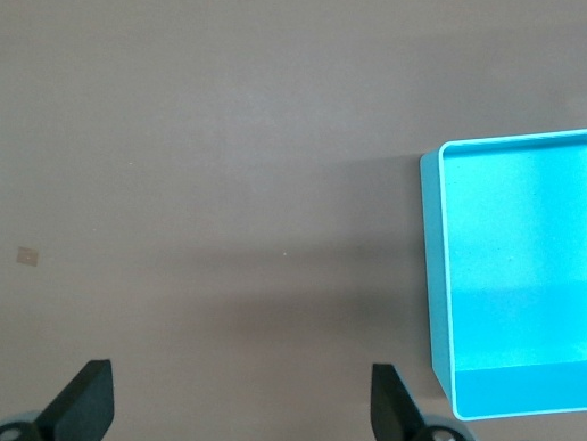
In camera coordinates, the spot at pixel <572, 320> has a depth of 60.4 cm.
In camera coordinates, the spot at pixel <466, 235> has a depth of 58.9 cm.
The spot at pixel <55, 125> lies at a distance from the spot at pixel <569, 29> of about 67.4 cm.
The straight-line distance between the spot at pixel <466, 235> and the spot at pixel <75, 149> is 52.9 cm.
The segment joining the spot at pixel <423, 40> and the spot at pixel <572, 320> has a length of 42.2 cm.
The spot at pixel <569, 29> sits 56.4 cm from the camera.
